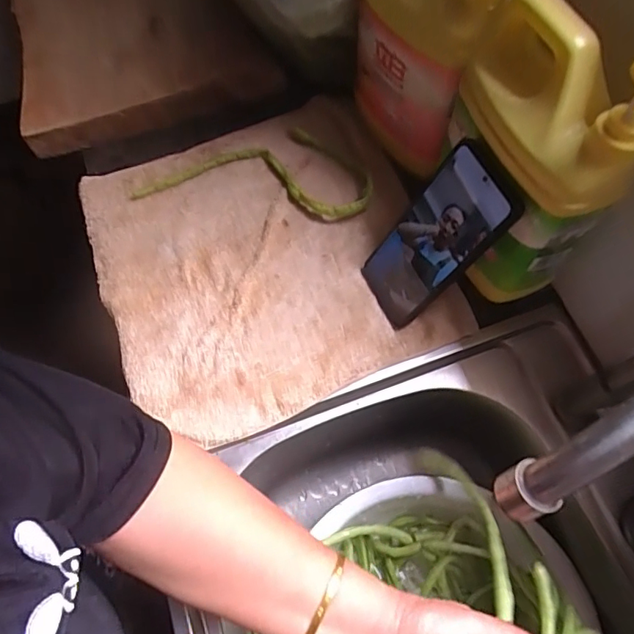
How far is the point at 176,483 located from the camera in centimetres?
29.8

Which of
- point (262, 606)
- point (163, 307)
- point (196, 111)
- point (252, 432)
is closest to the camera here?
point (262, 606)

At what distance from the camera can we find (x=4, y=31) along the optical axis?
0.747 metres

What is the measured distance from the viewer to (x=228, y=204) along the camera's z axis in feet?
1.735

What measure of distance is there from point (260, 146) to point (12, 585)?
1.526 feet

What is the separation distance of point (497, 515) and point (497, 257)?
248 millimetres

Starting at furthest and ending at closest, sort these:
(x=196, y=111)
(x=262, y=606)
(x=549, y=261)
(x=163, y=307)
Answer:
(x=196, y=111) > (x=163, y=307) > (x=549, y=261) > (x=262, y=606)

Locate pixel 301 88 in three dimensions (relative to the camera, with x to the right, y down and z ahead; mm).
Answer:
(-18, -265, 580)

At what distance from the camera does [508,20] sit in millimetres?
340

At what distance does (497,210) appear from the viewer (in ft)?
1.185

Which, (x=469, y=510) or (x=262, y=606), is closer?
(x=262, y=606)

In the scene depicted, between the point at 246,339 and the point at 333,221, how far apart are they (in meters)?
0.153

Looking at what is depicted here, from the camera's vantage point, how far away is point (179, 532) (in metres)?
0.291

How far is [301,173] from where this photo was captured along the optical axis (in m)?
0.542

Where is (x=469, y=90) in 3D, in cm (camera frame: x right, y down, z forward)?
(11.2, -16.6, 36.7)

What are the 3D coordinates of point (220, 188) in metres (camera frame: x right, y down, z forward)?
(-0.103, -0.137, 0.532)

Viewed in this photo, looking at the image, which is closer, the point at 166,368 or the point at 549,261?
the point at 549,261

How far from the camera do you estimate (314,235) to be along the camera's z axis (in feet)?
1.680

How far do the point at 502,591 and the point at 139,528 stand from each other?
0.820 feet

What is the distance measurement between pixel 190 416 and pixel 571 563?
384mm

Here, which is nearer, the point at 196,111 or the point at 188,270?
the point at 188,270

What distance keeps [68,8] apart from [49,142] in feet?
0.975

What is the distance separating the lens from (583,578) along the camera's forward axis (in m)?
0.466
